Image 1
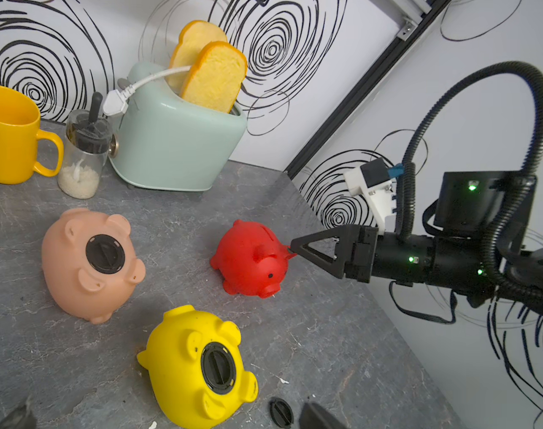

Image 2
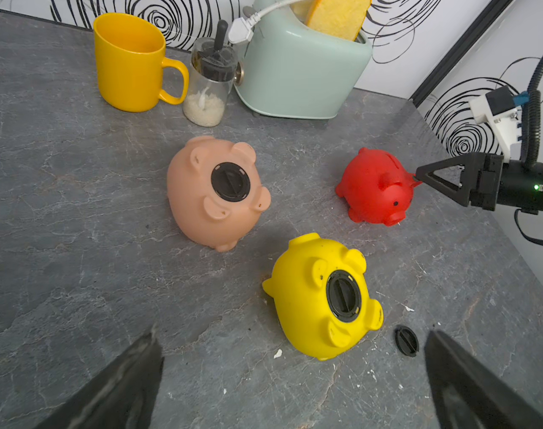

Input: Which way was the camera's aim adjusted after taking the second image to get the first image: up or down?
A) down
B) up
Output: B)
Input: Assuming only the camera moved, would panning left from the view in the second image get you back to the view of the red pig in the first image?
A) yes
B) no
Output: B)
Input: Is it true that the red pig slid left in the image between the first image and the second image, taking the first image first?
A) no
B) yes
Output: A)
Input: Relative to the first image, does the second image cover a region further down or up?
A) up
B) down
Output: B)
